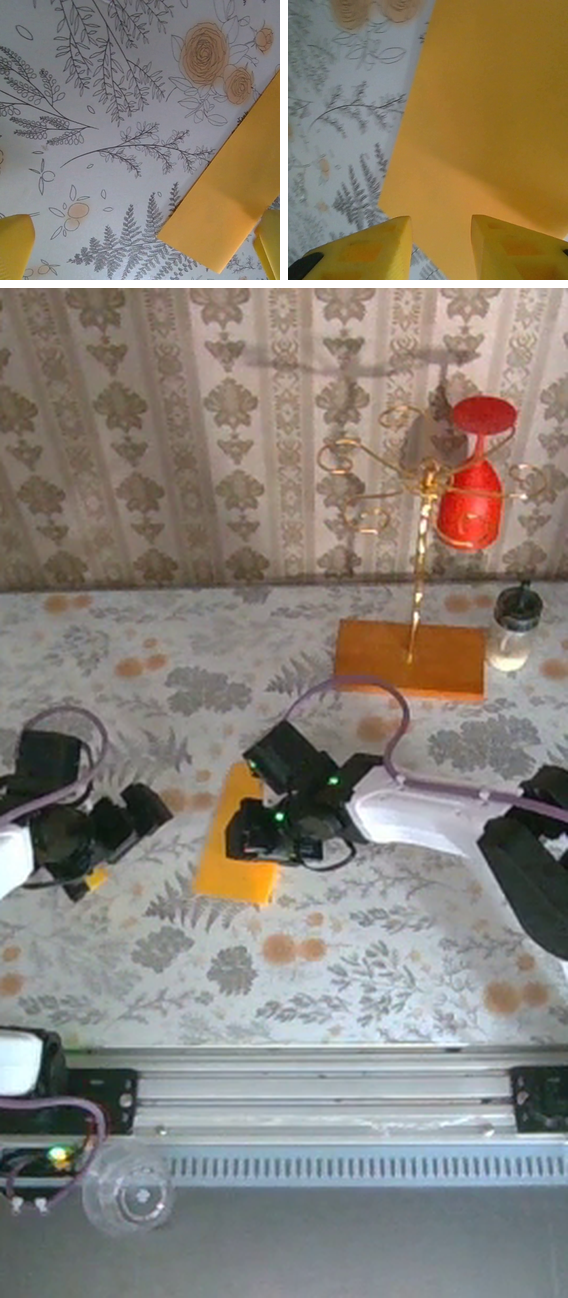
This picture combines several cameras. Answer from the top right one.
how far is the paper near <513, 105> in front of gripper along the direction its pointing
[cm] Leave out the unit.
2.5
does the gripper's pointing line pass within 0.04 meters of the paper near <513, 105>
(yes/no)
No
